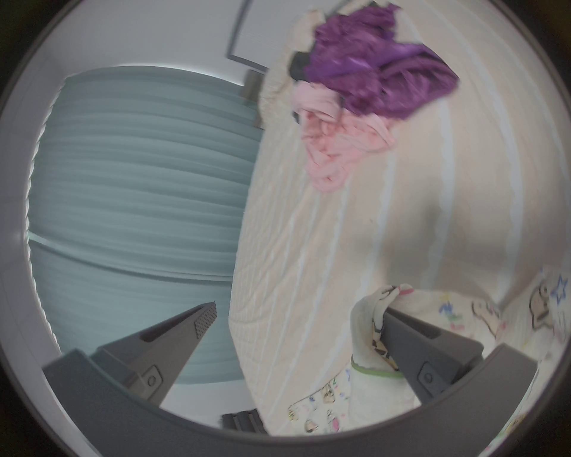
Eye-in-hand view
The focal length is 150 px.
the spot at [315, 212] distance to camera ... 31.5 centimetres
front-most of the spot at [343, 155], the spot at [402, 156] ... The spot at [402, 156]
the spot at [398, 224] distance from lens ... 16.2 centimetres
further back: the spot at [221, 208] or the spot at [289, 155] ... The spot at [221, 208]
